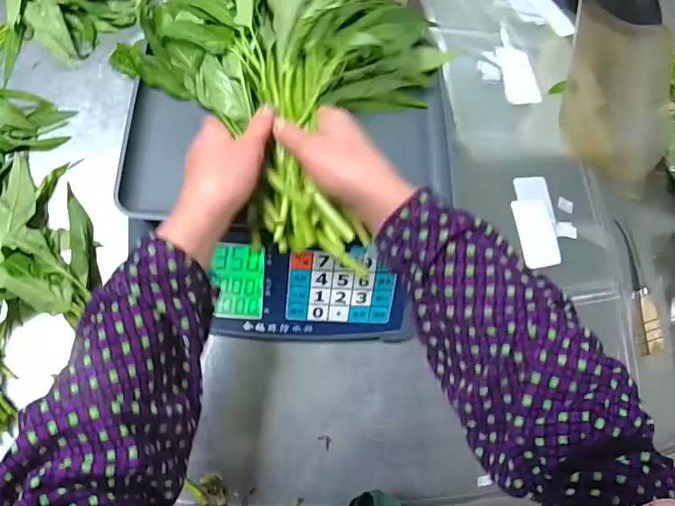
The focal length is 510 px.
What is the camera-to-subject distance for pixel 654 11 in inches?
32.75

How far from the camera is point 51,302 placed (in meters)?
0.486

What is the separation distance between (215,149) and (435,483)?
0.452 meters

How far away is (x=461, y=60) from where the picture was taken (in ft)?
2.315

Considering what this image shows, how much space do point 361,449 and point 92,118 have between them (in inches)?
21.36

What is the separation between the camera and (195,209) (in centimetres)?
36.2

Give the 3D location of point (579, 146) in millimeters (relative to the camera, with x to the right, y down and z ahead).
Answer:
(383, -154, 720)

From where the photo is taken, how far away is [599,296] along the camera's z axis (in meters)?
0.648

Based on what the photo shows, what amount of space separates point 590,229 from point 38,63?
855mm

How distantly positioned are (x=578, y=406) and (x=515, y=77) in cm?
57.9

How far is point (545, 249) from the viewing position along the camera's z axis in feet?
2.131

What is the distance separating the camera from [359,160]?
375 millimetres

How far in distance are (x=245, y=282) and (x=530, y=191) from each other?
416 millimetres

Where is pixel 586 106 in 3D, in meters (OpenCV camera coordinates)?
(0.416, -0.224, 0.738)

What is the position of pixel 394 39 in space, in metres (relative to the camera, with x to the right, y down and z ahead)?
(0.066, -0.223, 0.505)

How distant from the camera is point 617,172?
72.4cm

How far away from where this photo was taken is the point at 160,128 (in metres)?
0.487
